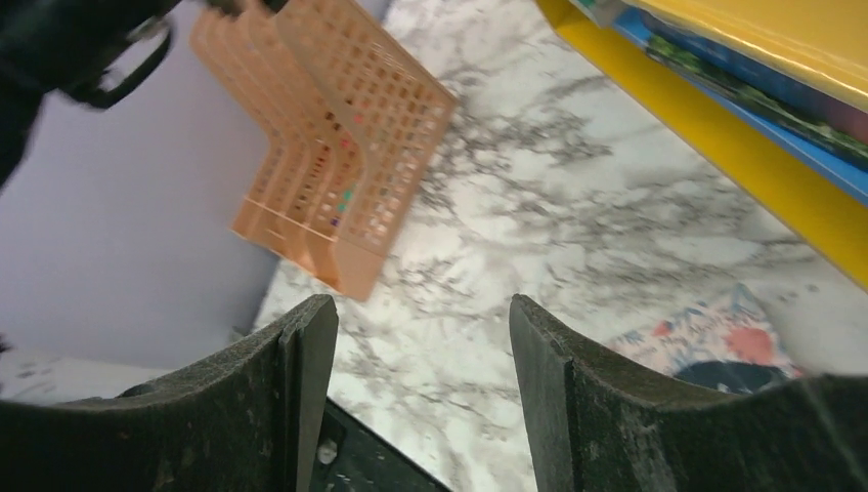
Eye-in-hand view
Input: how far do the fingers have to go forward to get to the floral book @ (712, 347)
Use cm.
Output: 6.9 cm.
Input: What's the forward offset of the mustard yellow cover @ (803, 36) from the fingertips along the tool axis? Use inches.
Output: 4.5 in.
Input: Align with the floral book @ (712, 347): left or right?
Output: Right.
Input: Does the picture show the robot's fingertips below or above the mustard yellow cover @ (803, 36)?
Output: Below.
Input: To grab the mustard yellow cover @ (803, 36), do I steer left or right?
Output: Right.
